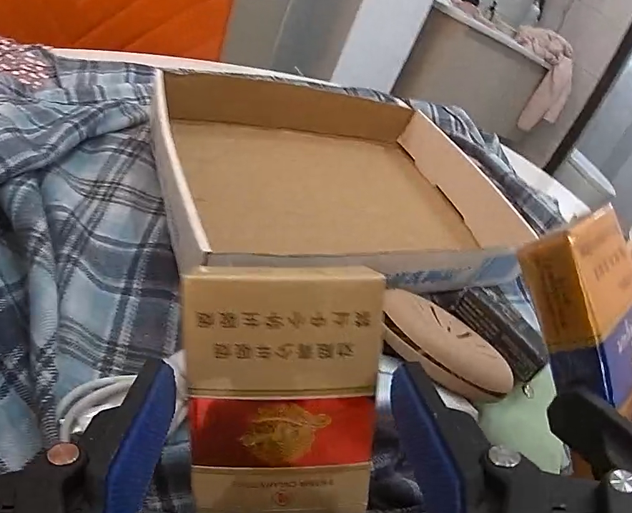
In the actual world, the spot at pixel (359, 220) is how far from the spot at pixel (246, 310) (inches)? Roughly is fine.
8
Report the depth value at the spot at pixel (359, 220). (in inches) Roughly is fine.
12
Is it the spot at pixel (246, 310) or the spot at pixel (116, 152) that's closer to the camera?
spot at pixel (246, 310)
